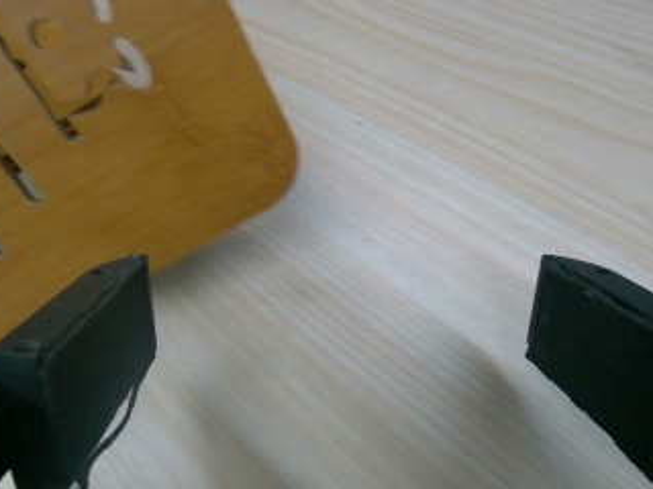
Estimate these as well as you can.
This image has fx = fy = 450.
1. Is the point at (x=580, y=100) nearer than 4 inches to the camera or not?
nope
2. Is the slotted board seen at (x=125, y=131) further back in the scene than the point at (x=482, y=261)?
nope
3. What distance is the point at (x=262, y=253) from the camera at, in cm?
That's 12.9 centimeters.
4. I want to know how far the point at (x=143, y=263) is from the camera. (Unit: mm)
I'd say 81 millimeters.
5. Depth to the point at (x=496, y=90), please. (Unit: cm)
The point at (x=496, y=90) sits about 16.2 centimeters away.
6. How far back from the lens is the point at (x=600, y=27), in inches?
The camera is 7.0 inches from the point at (x=600, y=27).
